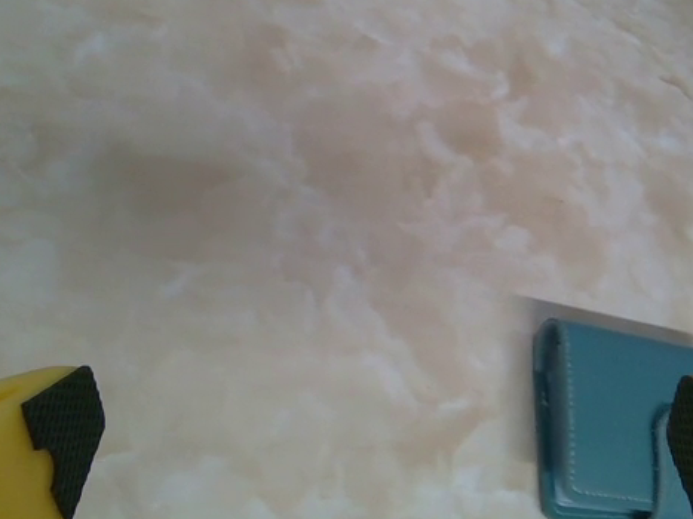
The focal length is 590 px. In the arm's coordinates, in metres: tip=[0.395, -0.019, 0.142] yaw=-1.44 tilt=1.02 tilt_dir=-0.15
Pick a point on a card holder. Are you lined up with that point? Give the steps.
Card holder: pixel (613, 435)
Spot straight below the gripper: (228, 453)
Error right in the picture ≈ 0.144 m
Error up in the picture ≈ 0.009 m
Picture right, in the arm's axes = (cos(yaw), sin(yaw)) = (cos(-1.44), sin(-1.44)) = (0.130, -0.991)
Picture up, in the arm's axes = (-sin(yaw), cos(yaw)) = (0.991, 0.130)
Move = error right × picture right + error up × picture up = 0.144 × (0.130, -0.991) + 0.009 × (0.991, 0.130) = (0.028, -0.142) m
New position = tip + move = (0.395, -0.019) + (0.028, -0.142) = (0.423, -0.161) m
Distance to move = √(0.028² + (-0.142)²) = 0.145 m
Lined up (within 0.02 m)? 0.145 ≥ 0.02, so no
